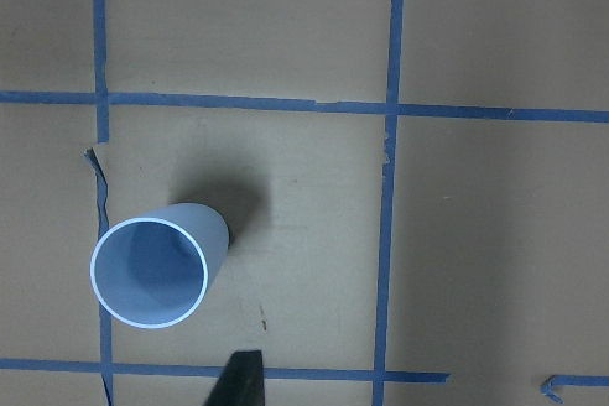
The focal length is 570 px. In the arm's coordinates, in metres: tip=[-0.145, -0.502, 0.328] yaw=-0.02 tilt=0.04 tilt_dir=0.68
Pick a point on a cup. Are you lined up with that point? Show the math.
Cup: pixel (156, 263)
Spot straight below the gripper: (394, 193)
Gap right in the image ≈ -0.194 m
Gap up in the image ≈ -0.048 m
Image right, in the arm's axes = (cos(yaw), sin(yaw)) = (cos(-0.02), sin(-0.02)) = (1.000, -0.020)
Image up, in the arm's axes = (-sin(yaw), cos(yaw)) = (0.020, 1.000)
Move = gap right * image right + gap up * image up = -0.194 * (1.000, -0.020) + (-0.048) * (0.020, 1.000) = (-0.195, -0.044) m
New position = tip + move = (-0.145, -0.502) + (-0.195, -0.044) = (-0.340, -0.546) m
Distance to move = sqrt((-0.195)^2 + (-0.044)^2) = 0.200 m
Lined up (within 0.02 m)? 0.200 >= 0.02, so no
